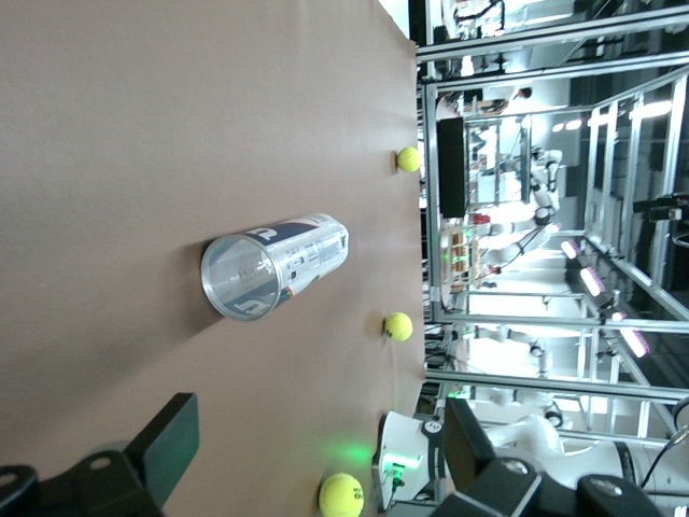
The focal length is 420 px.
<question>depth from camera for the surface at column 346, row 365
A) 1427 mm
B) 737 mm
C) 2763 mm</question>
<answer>B) 737 mm</answer>
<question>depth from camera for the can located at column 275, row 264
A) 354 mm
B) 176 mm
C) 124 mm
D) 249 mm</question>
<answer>A) 354 mm</answer>
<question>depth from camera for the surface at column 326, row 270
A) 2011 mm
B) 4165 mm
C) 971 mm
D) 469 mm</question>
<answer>D) 469 mm</answer>
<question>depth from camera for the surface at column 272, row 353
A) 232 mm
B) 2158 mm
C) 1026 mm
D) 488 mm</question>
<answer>D) 488 mm</answer>
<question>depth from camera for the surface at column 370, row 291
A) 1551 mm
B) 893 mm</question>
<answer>B) 893 mm</answer>
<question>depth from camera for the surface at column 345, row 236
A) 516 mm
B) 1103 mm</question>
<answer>A) 516 mm</answer>
